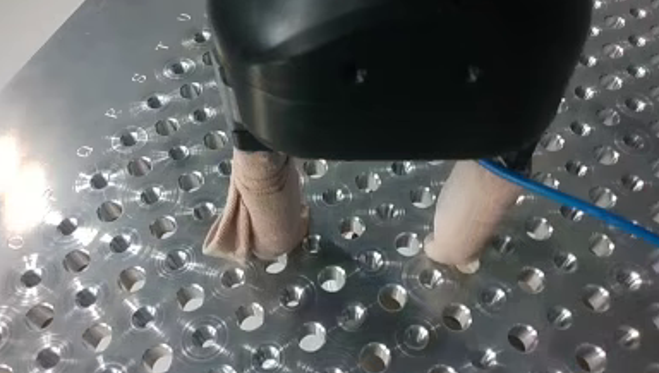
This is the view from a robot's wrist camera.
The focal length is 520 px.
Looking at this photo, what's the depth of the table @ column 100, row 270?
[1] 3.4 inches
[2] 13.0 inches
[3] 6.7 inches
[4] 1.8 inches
[3]
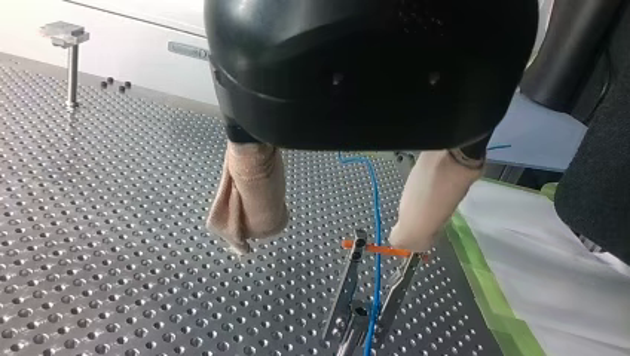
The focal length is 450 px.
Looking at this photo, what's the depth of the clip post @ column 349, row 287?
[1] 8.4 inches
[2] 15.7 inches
[1]
